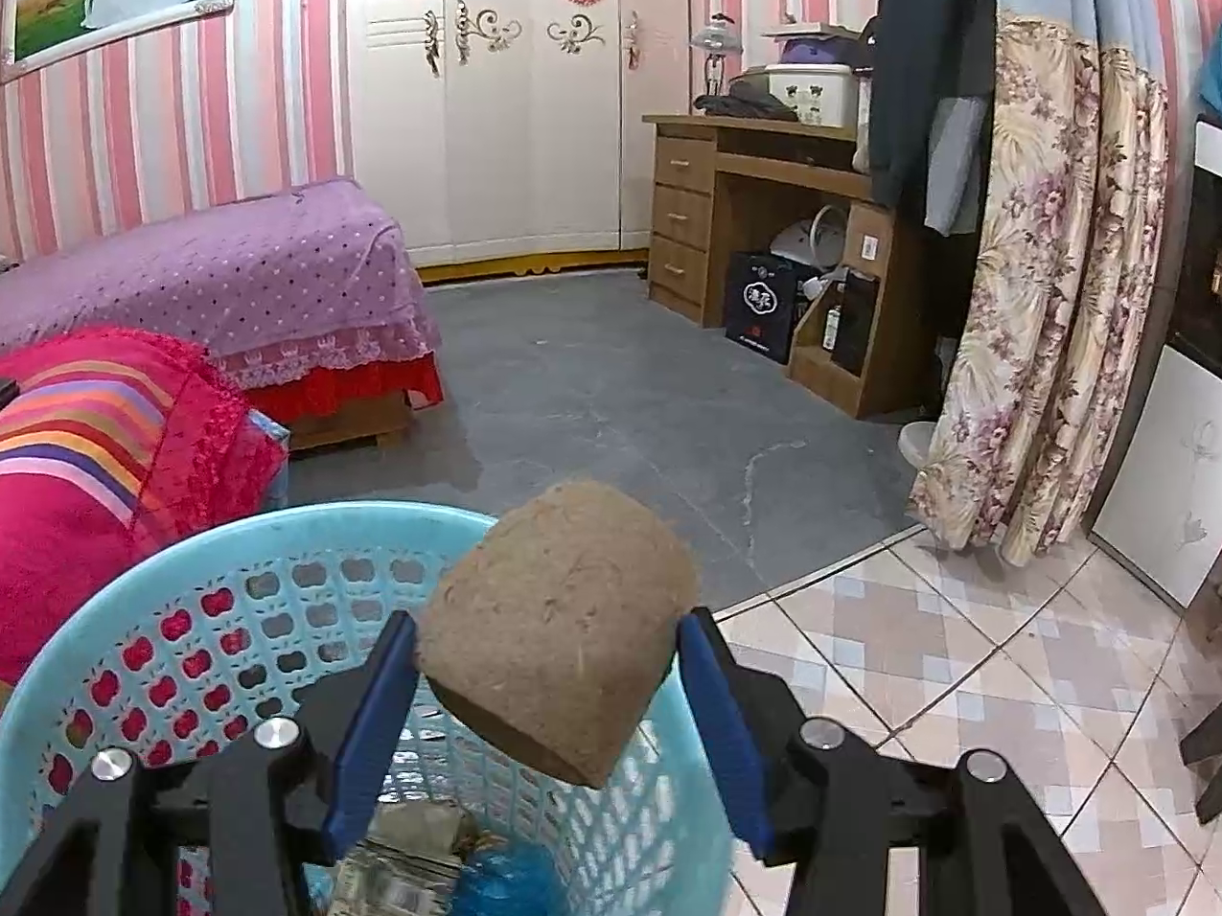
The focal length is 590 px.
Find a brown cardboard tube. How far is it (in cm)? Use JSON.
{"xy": [555, 652], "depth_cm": 10.6}
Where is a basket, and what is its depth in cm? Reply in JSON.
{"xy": [66, 680], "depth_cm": 16.0}
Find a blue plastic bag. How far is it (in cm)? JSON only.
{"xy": [512, 901], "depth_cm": 25.7}
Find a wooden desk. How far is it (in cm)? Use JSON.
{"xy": [775, 220], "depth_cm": 177.1}
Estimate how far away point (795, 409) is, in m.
1.438
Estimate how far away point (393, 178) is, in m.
2.155
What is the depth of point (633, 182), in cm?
251.1
